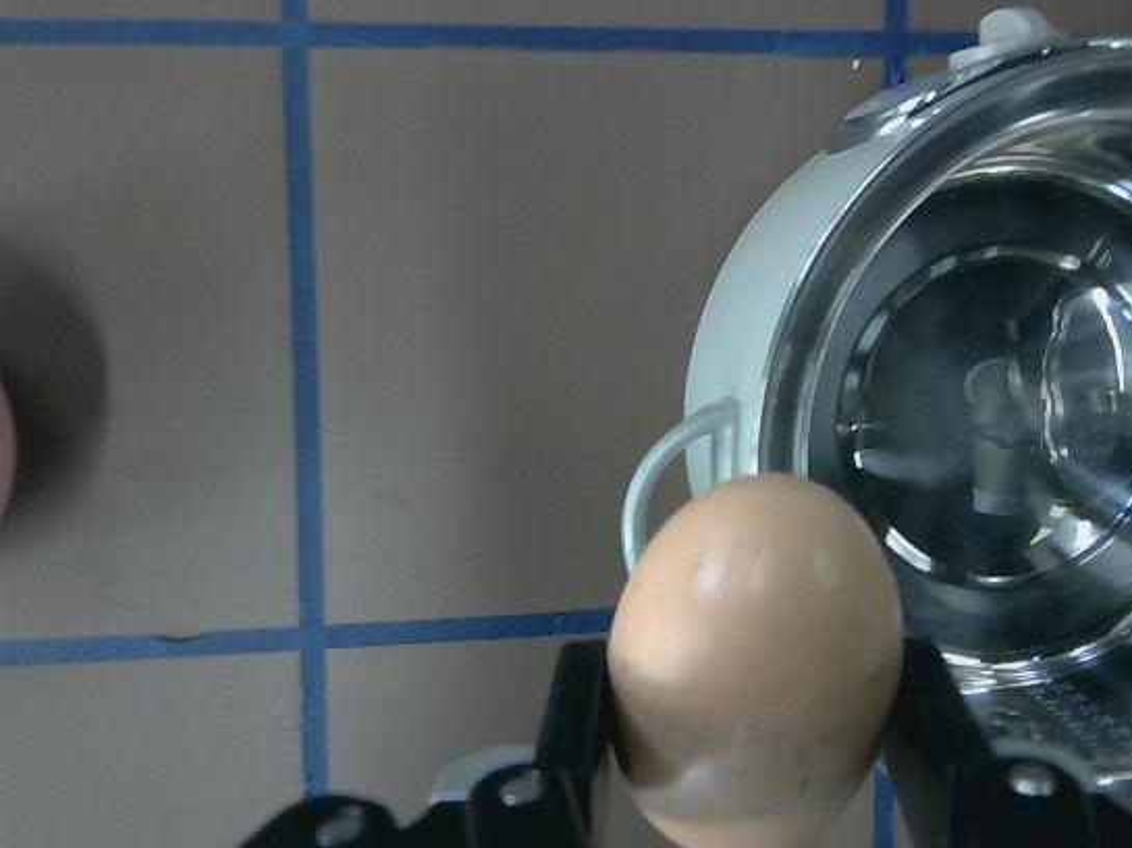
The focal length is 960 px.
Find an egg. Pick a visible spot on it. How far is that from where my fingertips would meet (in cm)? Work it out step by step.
Where the fingertips would meet: at (744, 697), depth: about 16.0 cm
Egg: at (755, 655), depth: about 13.2 cm
Forward = object depth - fingertip depth = 13.2 - 16.0 = -2.8 cm
Right of the fingertips: about -0.1 cm
Down from the fingertips: about -1.6 cm
Straight-line distance = sqrt(forward^2 + right^2 + down^2) = sqrt((-2.8)^2 + (-0.1)^2 + (-1.6)^2) = 3.2 cm
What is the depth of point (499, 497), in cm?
40.3
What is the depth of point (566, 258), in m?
0.399
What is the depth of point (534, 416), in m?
0.402
